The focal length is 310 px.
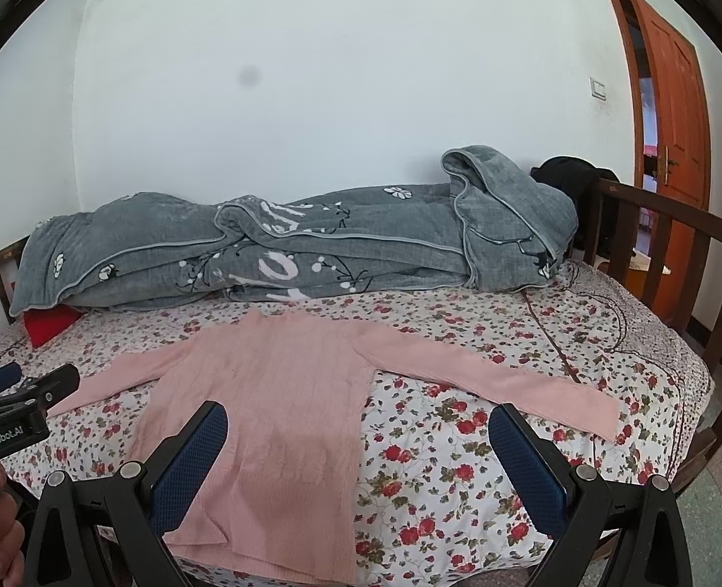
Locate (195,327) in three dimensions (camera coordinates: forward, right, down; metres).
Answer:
(0.647, -0.383, 0.073)

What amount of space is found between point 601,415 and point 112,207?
1.280 m

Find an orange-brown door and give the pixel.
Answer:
[674, 123]

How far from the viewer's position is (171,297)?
2.436ft

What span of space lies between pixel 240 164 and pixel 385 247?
629mm

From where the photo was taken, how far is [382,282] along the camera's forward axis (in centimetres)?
73.7

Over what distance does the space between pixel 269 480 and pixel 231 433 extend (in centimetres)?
8.6

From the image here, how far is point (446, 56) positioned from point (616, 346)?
39.48 inches

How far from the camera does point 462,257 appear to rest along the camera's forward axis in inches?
28.17

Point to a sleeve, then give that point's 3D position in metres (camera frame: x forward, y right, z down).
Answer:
(528, 391), at (0.361, 0.226, 0.128)

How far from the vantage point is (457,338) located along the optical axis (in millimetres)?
533

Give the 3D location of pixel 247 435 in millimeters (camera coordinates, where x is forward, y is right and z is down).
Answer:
(339, -142, 174)

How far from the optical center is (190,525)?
0.232 meters

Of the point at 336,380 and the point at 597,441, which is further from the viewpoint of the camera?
the point at 336,380

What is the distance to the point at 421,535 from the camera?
0.796 ft

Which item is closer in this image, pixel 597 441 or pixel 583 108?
pixel 597 441

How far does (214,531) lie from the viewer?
0.763 feet

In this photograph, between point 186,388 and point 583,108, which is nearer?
point 186,388

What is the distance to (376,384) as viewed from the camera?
42.2cm
